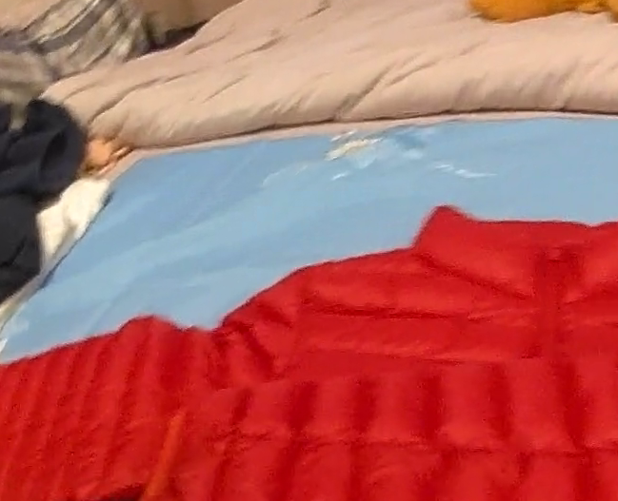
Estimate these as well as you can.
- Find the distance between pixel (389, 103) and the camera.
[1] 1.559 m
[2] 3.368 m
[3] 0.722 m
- [3]
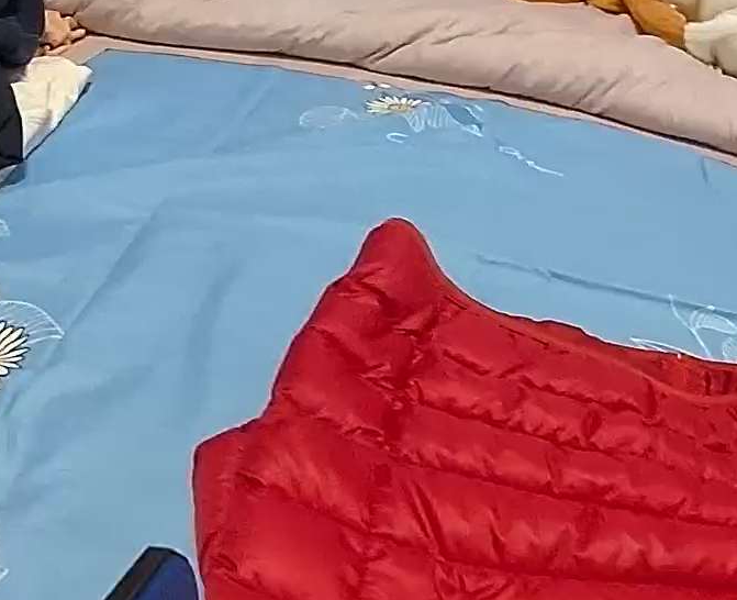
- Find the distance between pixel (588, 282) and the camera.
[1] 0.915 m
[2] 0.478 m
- [2]
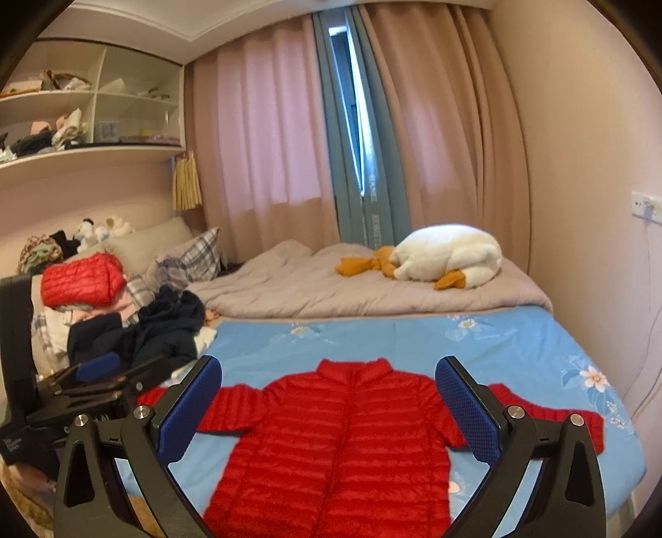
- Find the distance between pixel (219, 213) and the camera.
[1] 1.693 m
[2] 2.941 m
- [1]
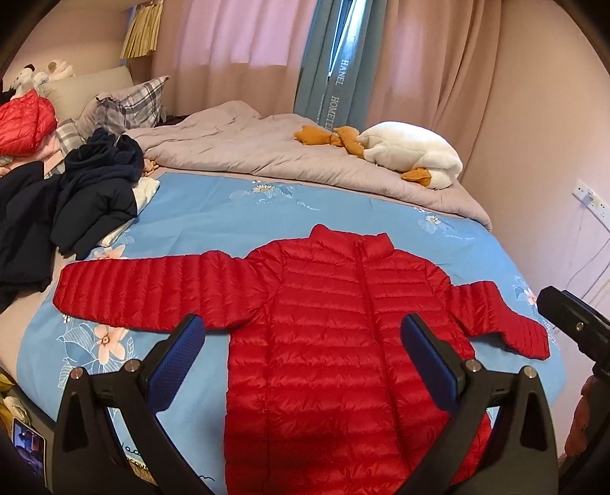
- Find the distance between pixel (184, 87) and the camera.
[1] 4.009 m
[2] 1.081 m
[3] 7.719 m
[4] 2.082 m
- [2]
